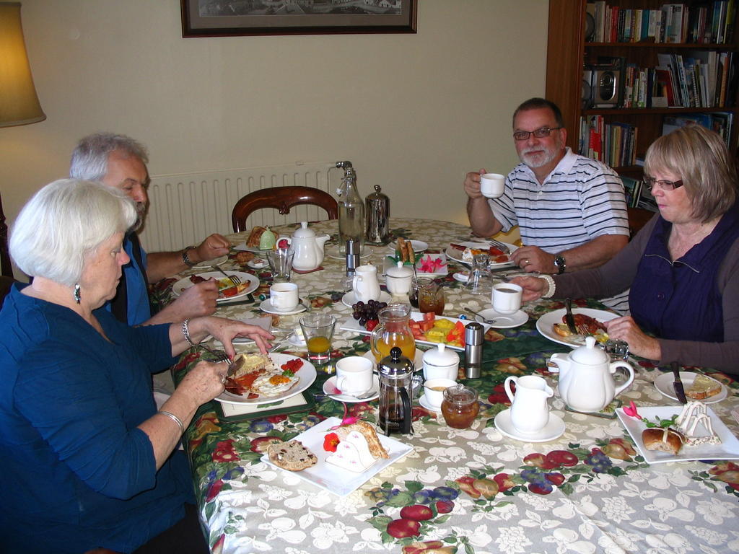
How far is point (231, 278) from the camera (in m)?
2.348
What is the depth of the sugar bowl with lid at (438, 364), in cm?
154.8
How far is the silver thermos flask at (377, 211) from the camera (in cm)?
277.3
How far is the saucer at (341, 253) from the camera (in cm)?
264.8
